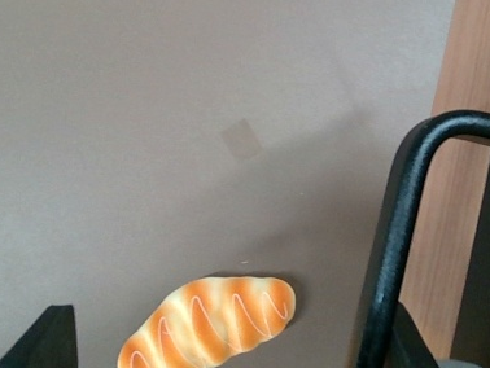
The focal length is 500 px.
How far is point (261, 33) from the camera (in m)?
0.401
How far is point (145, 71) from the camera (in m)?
0.398
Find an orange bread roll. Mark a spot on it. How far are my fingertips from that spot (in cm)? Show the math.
Where the fingertips would meet: pixel (220, 287), depth ≈ 16.3 cm
Orange bread roll: pixel (208, 332), depth ≈ 34.5 cm
Ahead = object depth − fingertip depth = 34.5 − 16.3 = 18.2 cm
Right of the fingertips ≈ -2.2 cm
Down from the fingertips ≈ 8.9 cm
Total distance = √(ahead² + right² + down²) = √(18.2² + (-2.2)² + 8.9²) = 20.4 cm
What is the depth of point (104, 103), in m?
0.395
